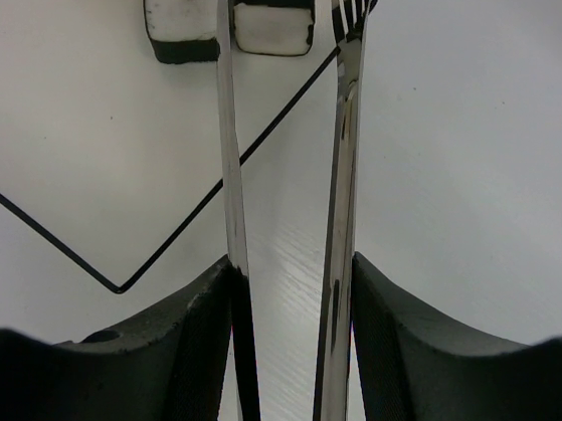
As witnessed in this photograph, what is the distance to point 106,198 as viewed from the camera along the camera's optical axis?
0.205 metres

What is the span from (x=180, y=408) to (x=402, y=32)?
0.254 metres

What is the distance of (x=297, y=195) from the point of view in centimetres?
22.6

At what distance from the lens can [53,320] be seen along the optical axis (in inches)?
7.77

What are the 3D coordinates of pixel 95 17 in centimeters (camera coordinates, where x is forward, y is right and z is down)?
(21.4, -10.0, -10.4)

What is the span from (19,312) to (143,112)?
11.8cm

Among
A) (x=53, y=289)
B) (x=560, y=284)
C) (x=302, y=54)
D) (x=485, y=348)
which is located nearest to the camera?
(x=485, y=348)

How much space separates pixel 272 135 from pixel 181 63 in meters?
0.063

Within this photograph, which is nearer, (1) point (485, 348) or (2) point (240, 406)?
(1) point (485, 348)

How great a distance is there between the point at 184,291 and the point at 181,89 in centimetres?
14.5

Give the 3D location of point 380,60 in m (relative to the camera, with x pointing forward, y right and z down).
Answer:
(0.247, 0.063, -0.095)

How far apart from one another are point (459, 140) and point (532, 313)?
0.120 metres

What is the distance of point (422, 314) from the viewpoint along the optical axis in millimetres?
87

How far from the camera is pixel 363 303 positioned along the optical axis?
111mm

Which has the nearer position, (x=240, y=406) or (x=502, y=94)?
(x=240, y=406)

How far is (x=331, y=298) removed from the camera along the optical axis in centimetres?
22.2

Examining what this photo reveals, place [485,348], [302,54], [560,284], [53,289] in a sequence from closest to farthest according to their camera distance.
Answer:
[485,348], [53,289], [302,54], [560,284]

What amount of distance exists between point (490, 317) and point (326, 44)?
19.4cm

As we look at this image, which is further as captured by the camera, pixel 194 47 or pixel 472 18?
pixel 472 18

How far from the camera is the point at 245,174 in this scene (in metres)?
0.222

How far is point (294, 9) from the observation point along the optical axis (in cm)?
18.4

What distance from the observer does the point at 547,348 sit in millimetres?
36

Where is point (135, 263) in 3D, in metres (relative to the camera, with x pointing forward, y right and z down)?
(0.206, -0.076, 0.028)
